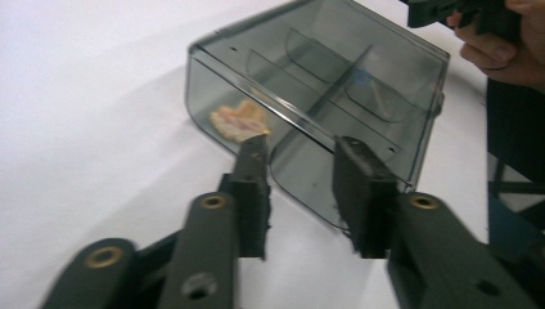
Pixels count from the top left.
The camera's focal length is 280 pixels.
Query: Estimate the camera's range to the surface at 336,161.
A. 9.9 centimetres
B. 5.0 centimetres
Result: A
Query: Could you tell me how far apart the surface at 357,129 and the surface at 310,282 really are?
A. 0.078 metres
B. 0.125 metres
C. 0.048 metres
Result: B
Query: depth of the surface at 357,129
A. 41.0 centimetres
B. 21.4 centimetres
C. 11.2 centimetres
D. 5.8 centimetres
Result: B
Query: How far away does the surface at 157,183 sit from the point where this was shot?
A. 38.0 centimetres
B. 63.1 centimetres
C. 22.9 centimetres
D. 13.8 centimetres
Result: D
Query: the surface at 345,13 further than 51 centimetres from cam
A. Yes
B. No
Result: B
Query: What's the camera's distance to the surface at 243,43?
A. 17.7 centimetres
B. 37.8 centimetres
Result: A
